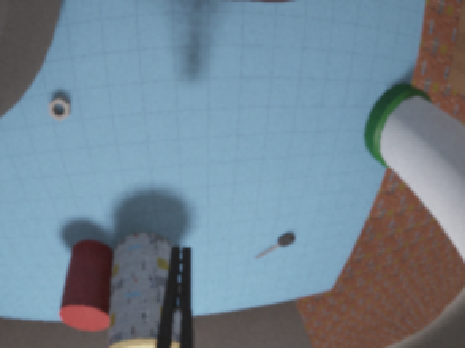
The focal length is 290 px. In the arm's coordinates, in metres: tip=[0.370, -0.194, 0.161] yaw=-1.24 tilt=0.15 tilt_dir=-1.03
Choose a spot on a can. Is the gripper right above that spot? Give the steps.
Can: at (139, 299)
Spot straight below the gripper: (171, 153)
Error right in the picture: about -0.037 m
Error up in the picture: about -0.084 m
Picture right, in the arm's axes = (cos(yaw), sin(yaw)) = (cos(-1.24), sin(-1.24)) = (0.325, -0.946)
Picture up, in the arm's axes = (-sin(yaw), cos(yaw)) = (0.946, 0.325)
Move = error right * picture right + error up * picture up = -0.037 * (0.325, -0.946) + (-0.084) * (0.946, 0.325) = (-0.091, 0.008) m
Target = tip + move = (0.370, -0.194) + (-0.091, 0.008) = (0.279, -0.186) m
Distance to move = sqrt((-0.091)^2 + 0.008^2) = 0.091 m
Lined up (within 0.02 m)? 0.091 >= 0.02, so no
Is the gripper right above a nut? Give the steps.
Nut: at (57, 113)
Spot straight below the gripper: (171, 153)
Error right in the picture: about -0.085 m
Error up in the picture: about 0.047 m
Picture right, in the arm's axes = (cos(yaw), sin(yaw)) = (cos(-1.24), sin(-1.24)) = (0.325, -0.946)
Picture up, in the arm's axes = (-sin(yaw), cos(yaw)) = (0.946, 0.325)
Move = error right * picture right + error up * picture up = -0.085 * (0.325, -0.946) + 0.047 * (0.946, 0.325) = (0.017, 0.096) m
Target = tip + move = (0.370, -0.194) + (0.017, 0.096) = (0.387, -0.098) m
Distance to move = sqrt(0.017^2 + 0.096^2) = 0.097 m
Lined up (within 0.02 m)? 0.097 >= 0.02, so no
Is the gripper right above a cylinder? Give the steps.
Cylinder: at (87, 287)
Spot straight below the gripper: (171, 153)
Error right in the picture: about -0.088 m
Error up in the picture: about -0.096 m
Picture right, in the arm's axes = (cos(yaw), sin(yaw)) = (cos(-1.24), sin(-1.24)) = (0.325, -0.946)
Picture up, in the arm's axes = (-sin(yaw), cos(yaw)) = (0.946, 0.325)
Move = error right * picture right + error up * picture up = -0.088 * (0.325, -0.946) + (-0.096) * (0.946, 0.325) = (-0.119, 0.052) m
Target = tip + move = (0.370, -0.194) + (-0.119, 0.052) = (0.251, -0.142) m
Distance to move = sqrt((-0.119)^2 + 0.052^2) = 0.130 m
Lined up (within 0.02 m)? 0.130 >= 0.02, so no
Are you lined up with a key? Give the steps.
Key: at (280, 242)
Spot straight below the gripper: (171, 153)
Error right in the picture: about 0.117 m
Error up in the picture: about -0.128 m
Picture right, in the arm's axes = (cos(yaw), sin(yaw)) = (cos(-1.24), sin(-1.24)) = (0.325, -0.946)
Picture up, in the arm's axes = (-sin(yaw), cos(yaw)) = (0.946, 0.325)
Move = error right * picture right + error up * picture up = 0.117 * (0.325, -0.946) + (-0.128) * (0.946, 0.325) = (-0.083, -0.152) m
Target = tip + move = (0.370, -0.194) + (-0.083, -0.152) = (0.287, -0.346) m
Distance to move = sqrt((-0.083)^2 + (-0.152)^2) = 0.173 m
Lined up (within 0.02 m)? 0.173 >= 0.02, so no
